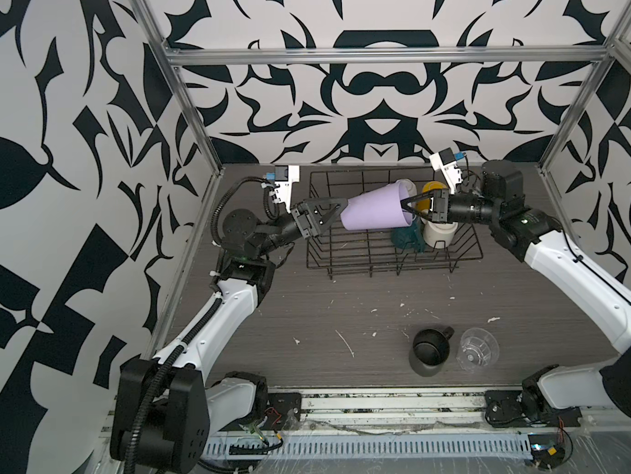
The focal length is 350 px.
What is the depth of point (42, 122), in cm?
60.5
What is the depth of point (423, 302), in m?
0.92
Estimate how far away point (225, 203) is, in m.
0.54
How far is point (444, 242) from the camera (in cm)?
94.6
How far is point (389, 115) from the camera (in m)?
1.12
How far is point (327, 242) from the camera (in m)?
1.01
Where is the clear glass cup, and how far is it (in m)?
(479, 350), 0.832 m
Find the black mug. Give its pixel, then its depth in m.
(430, 348), 0.835 m
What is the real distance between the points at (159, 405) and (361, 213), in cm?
42.8
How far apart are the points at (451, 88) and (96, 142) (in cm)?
91.7
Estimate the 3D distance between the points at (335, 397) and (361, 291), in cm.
25.8
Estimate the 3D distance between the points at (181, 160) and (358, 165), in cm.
57.1
